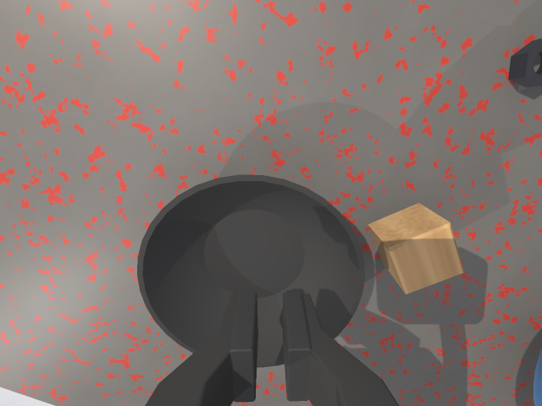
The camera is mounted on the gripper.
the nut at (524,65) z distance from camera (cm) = 13.1
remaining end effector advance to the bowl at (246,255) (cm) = 5.2
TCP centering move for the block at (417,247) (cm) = 7.6 right and 2.3 up
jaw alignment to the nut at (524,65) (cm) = 12.6 right and 11.1 up
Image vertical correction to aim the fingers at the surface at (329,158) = up
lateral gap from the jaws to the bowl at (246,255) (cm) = 1.5 left
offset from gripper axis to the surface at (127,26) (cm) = 7.1 left and 13.0 up
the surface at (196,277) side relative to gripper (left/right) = left
